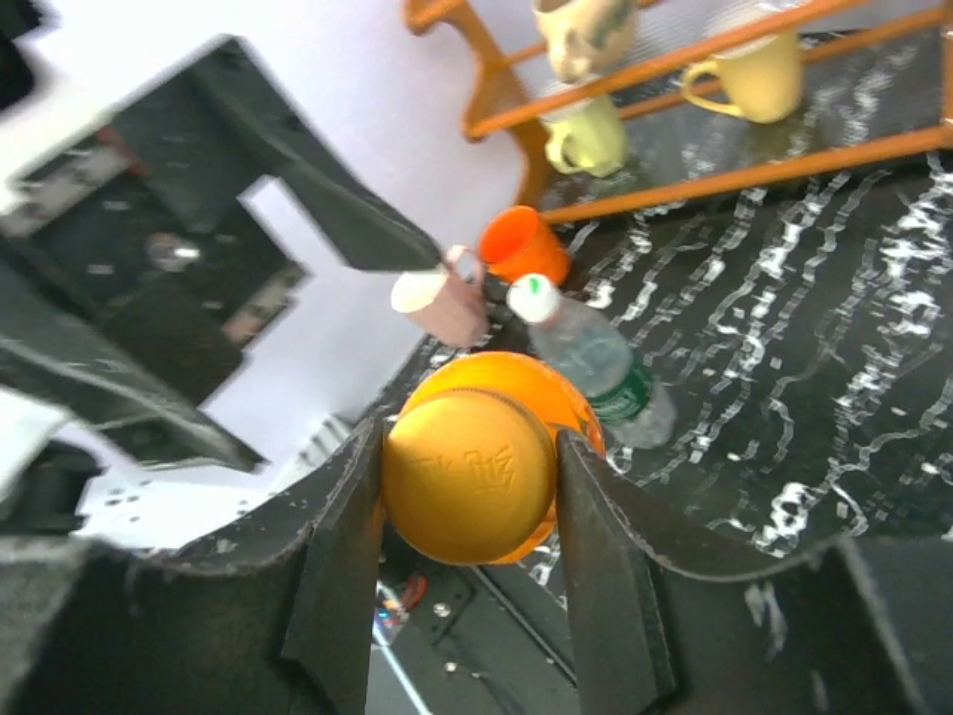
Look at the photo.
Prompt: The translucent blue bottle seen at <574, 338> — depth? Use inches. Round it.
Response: Roughly 17 inches.

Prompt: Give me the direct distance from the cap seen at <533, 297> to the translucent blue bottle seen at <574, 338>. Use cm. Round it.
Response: Approximately 5 centimetres.

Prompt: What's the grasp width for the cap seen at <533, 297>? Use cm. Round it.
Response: Around 3 centimetres, I'd say.

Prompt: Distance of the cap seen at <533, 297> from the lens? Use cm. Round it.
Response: It's 41 centimetres away.

